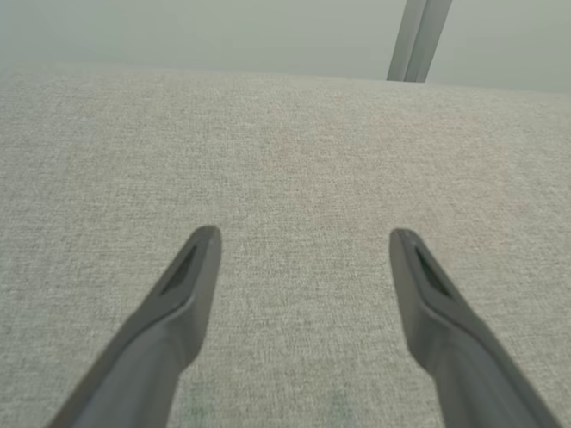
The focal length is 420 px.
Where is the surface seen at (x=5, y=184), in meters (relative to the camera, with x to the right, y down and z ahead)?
(-0.138, -0.015, 0.206)

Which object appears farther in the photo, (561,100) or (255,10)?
(255,10)

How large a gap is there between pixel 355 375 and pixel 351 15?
0.592 meters

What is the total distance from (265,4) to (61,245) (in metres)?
0.527

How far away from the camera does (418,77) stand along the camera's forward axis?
70.2 cm

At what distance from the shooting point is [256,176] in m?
0.229

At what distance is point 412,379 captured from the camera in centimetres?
15.0

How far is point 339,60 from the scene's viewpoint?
0.661m

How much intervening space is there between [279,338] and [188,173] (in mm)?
109

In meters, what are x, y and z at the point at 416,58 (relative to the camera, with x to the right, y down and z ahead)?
(0.215, -0.256, 0.680)

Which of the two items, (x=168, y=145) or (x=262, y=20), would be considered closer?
(x=168, y=145)

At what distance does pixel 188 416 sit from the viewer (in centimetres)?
13.4

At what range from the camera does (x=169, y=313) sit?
0.258 feet

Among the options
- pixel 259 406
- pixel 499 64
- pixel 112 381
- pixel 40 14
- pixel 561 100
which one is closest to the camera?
pixel 112 381

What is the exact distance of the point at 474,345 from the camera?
0.226 feet

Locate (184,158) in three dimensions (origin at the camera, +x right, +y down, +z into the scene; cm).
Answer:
(-5.6, -3.2, 23.6)

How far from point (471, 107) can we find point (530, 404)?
1.080ft

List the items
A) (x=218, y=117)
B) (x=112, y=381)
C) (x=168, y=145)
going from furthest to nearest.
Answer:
(x=218, y=117)
(x=168, y=145)
(x=112, y=381)

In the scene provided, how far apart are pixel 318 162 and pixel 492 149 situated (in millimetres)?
125

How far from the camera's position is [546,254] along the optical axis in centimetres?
20.5

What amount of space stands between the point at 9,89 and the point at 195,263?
0.910ft

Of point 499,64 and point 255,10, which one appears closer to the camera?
point 255,10

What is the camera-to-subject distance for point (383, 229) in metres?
0.206
